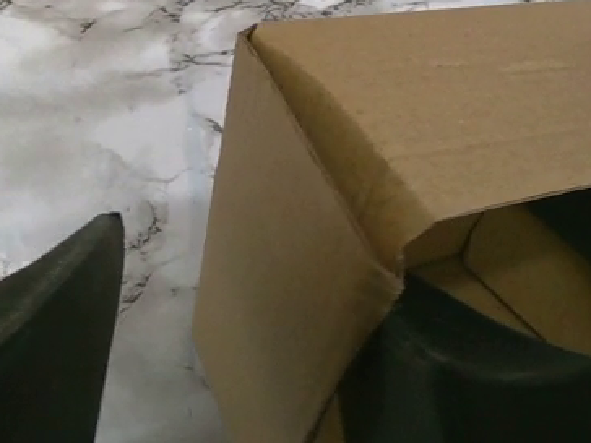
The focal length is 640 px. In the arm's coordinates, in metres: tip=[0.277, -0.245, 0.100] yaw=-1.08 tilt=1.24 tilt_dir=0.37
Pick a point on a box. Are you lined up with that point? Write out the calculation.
Box: pixel (385, 132)
Spot straight below the gripper: (220, 232)
Offset right in the picture ~ 0.014 m
Offset up in the picture ~ 0.006 m
Picture right, in the arm's axes = (cos(yaw), sin(yaw)) = (cos(-1.08), sin(-1.08)) = (0.471, -0.882)
Picture up, in the arm's axes = (-sin(yaw), cos(yaw)) = (0.882, 0.471)
Move = offset right * picture right + offset up * picture up = 0.014 * (0.471, -0.882) + 0.006 * (0.882, 0.471) = (0.012, -0.010) m
New position = tip + move = (0.277, -0.245) + (0.012, -0.010) = (0.289, -0.255) m
Distance to move = sqrt(0.012**2 + (-0.010)**2) = 0.016 m
Lined up (within 0.02 m)? 0.016 < 0.02, so yes
